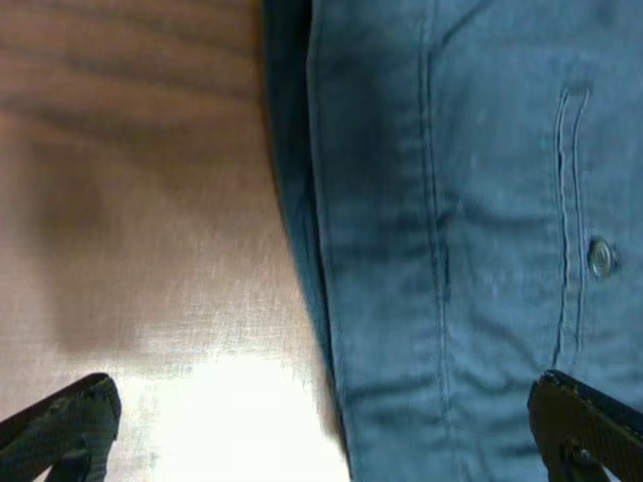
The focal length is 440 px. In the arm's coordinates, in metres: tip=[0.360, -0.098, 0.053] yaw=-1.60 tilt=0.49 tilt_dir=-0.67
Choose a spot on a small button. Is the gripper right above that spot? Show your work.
Small button: at (600, 253)
Where the gripper would land: (268, 323)
Offset right in the image ~ 0.142 m
Offset up in the image ~ 0.023 m
Image right, in the arm's axes = (cos(yaw), sin(yaw)) = (cos(-1.60), sin(-1.60)) = (-0.029, -1.000)
Image up, in the arm's axes = (-sin(yaw), cos(yaw)) = (1.000, -0.029)
Move = offset right * image right + offset up * image up = 0.142 * (-0.029, -1.000) + 0.023 * (1.000, -0.029) = (0.019, -0.143) m
New position = tip + move = (0.360, -0.098) + (0.019, -0.143) = (0.379, -0.241) m
Length of the move = sqrt(0.019**2 + (-0.143)**2) = 0.144 m
Lined up (within 0.02 m)? 0.144 >= 0.02, so no
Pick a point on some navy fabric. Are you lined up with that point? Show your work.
Navy fabric: at (512, 133)
Where the gripper would land: (268, 323)
Offset right in the image ~ 0.094 m
Offset up in the image ~ 0.072 m
Image right, in the arm's axes = (cos(yaw), sin(yaw)) = (cos(-1.60), sin(-1.60)) = (-0.029, -1.000)
Image up, in the arm's axes = (-sin(yaw), cos(yaw)) = (1.000, -0.029)
Move = offset right * image right + offset up * image up = 0.094 * (-0.029, -1.000) + 0.072 * (1.000, -0.029) = (0.069, -0.096) m
New position = tip + move = (0.360, -0.098) + (0.069, -0.096) = (0.429, -0.194) m
Length of the move = sqrt(0.069**2 + (-0.096)**2) = 0.118 m
Lined up (within 0.02 m)? 0.118 >= 0.02, so no
